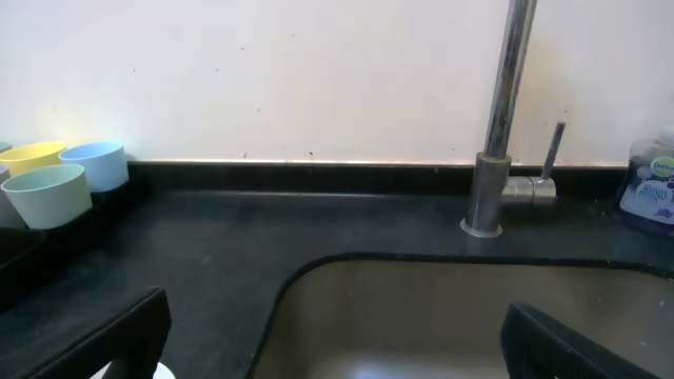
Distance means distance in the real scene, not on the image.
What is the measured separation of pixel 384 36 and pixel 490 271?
301 mm

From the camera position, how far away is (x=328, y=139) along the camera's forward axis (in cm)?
49.1

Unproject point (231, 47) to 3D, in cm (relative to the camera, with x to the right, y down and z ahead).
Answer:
(-13.6, -18.9, 44.7)

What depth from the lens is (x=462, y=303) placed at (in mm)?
325

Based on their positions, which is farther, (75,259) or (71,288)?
(75,259)

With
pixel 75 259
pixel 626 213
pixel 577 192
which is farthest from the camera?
pixel 577 192

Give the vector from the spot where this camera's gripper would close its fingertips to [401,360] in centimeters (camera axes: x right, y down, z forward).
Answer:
(5.3, 10.0, 17.9)

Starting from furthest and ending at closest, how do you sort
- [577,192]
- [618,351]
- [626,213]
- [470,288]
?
[577,192] > [626,213] > [470,288] > [618,351]

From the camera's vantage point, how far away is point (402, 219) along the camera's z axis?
44.7 cm

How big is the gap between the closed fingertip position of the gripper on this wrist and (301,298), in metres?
0.25

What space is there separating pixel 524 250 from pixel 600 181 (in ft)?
0.65

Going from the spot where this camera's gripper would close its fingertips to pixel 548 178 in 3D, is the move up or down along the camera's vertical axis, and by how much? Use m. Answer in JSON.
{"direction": "up", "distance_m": 0.051}

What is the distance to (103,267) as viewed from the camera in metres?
0.38

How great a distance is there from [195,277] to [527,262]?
35.5 centimetres

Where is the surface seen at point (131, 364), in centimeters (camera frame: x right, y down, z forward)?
(-4.9, 4.1, 8.2)

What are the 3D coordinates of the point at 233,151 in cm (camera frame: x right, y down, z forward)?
(-15.1, -6.2, 51.2)

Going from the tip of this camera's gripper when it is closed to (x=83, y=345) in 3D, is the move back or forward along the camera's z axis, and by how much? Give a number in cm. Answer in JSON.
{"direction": "back", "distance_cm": 2.9}

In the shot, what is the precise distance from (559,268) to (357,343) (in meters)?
0.23

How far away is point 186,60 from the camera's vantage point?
46.0 centimetres

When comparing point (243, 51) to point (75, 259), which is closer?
point (75, 259)

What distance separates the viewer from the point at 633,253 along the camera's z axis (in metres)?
0.37

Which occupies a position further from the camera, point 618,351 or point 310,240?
point 310,240

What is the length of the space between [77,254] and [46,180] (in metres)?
0.10

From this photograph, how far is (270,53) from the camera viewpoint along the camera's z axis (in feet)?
1.46

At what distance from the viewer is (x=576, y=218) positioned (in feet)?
1.43

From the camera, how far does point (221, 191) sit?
52.7cm

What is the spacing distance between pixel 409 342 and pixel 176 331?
0.20 meters
